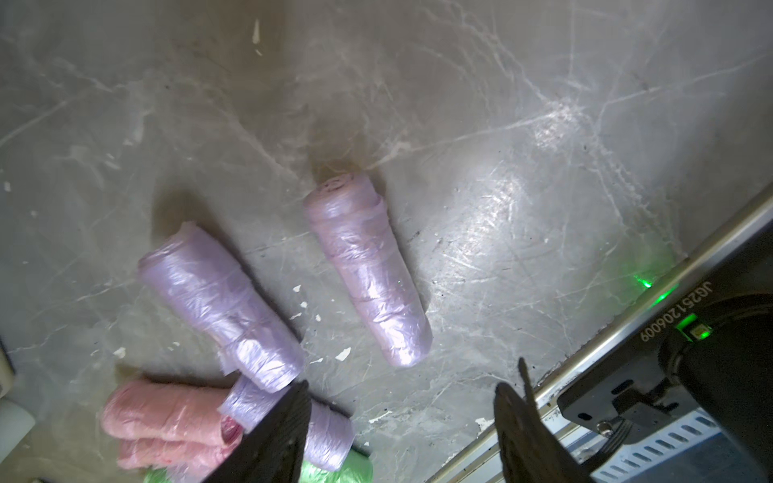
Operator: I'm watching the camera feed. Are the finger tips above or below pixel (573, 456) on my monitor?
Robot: above
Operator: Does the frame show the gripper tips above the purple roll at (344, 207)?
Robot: no
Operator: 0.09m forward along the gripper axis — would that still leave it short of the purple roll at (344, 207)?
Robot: no
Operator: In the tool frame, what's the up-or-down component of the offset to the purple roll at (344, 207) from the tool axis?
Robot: 0.048m up
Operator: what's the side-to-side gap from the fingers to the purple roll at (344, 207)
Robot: 0.023m left
